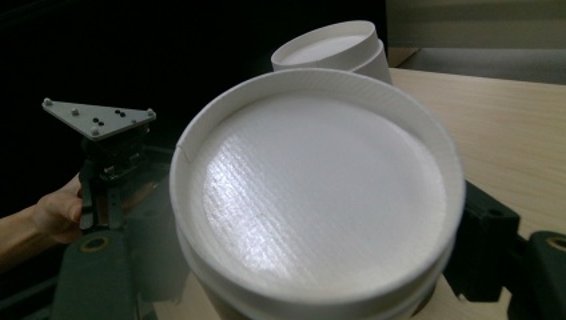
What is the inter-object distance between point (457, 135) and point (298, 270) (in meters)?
0.42

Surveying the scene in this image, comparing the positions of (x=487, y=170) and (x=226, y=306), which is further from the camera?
(x=487, y=170)

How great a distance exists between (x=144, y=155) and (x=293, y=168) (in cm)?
26.1

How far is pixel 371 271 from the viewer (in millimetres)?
63

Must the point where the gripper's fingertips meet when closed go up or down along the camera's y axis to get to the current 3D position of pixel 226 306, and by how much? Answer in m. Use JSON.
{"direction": "down", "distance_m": 0.026}

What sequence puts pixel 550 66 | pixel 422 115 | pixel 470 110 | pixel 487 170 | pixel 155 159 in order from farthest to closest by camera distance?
pixel 550 66, pixel 470 110, pixel 487 170, pixel 155 159, pixel 422 115

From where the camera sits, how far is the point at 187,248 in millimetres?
67

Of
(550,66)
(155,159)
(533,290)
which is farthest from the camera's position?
(550,66)

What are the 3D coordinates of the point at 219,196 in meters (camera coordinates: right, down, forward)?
(-0.017, 0.010, 0.078)

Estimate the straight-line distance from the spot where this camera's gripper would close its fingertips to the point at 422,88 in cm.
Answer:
50.1

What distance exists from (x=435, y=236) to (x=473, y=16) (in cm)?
177.6

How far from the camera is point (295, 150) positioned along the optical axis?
0.284 ft

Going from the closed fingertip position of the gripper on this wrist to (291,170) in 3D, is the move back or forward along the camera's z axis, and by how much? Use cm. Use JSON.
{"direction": "back", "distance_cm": 3.0}

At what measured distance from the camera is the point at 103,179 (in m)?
0.27

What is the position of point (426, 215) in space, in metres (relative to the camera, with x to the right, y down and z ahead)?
(0.035, 0.014, 0.070)

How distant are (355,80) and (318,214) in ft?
0.16

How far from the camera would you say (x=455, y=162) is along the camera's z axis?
2.92 inches

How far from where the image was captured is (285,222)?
73 mm

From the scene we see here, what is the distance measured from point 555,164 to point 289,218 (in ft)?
1.26

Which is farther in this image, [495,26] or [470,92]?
[495,26]

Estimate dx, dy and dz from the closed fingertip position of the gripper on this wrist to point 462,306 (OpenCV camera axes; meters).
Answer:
(0.143, 0.117, 0.130)

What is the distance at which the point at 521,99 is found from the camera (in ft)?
1.38

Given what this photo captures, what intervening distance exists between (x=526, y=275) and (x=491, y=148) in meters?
0.37

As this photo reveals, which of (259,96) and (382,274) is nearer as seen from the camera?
(382,274)

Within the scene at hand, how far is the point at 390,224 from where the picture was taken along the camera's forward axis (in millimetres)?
70

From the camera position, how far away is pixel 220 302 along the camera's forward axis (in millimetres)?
63

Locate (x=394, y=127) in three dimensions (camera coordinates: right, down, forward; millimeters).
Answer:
(34, -10, 89)
